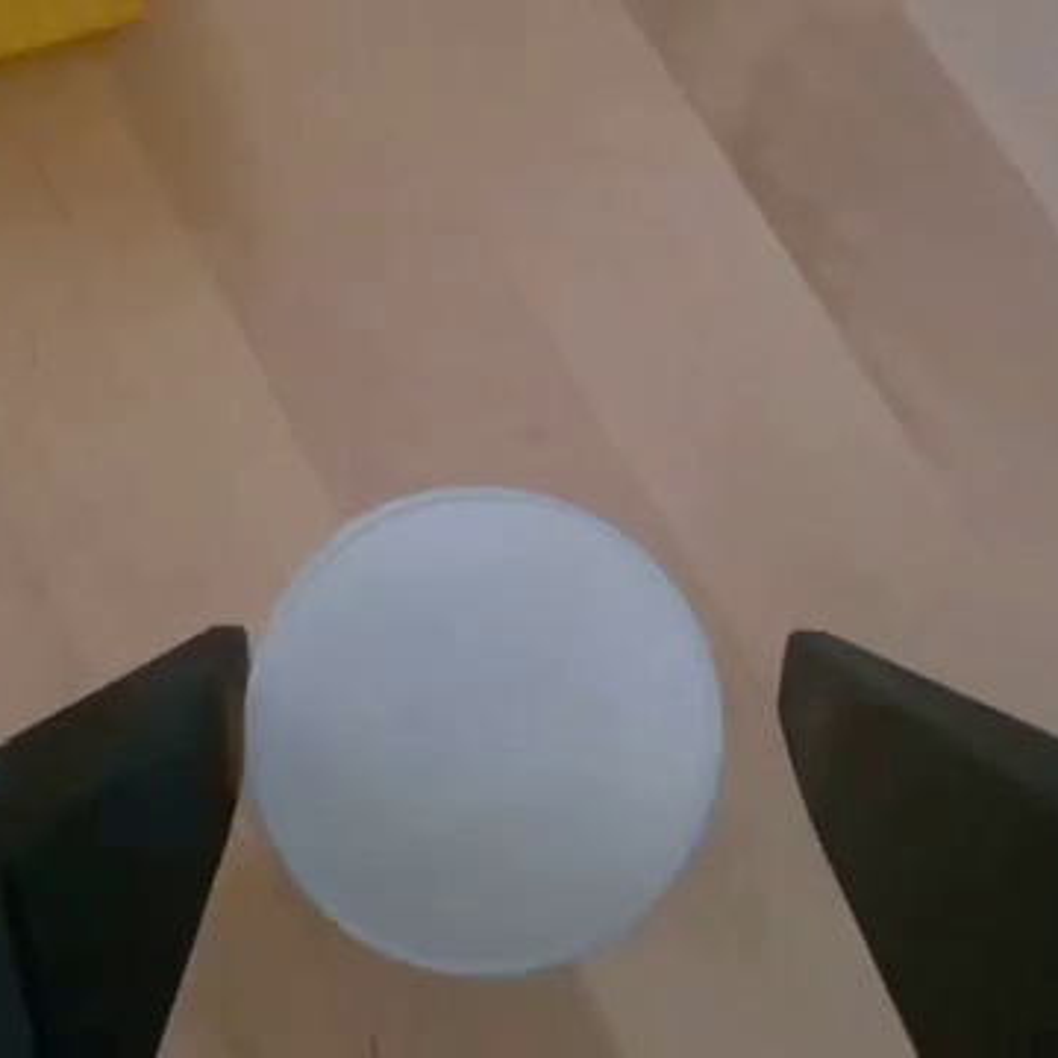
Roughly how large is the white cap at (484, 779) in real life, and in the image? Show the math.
Physical size ≈ 4.7 cm
Edges: (484, 489), (484, 974)
Apparent size = 974 − 489 = 485 px
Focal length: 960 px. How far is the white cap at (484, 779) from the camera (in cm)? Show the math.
Depth = focal length × physical size / apparent size = 960 × 4.7 / 485 = 9.3 cm
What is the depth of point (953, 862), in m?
0.077
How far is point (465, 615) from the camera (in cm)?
9.6
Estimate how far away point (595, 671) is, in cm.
9.5
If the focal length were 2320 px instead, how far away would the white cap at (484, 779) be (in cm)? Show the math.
Depth = focal length × physical size / apparent size = 2320 × 4.7 / 485 = 22.5 cm
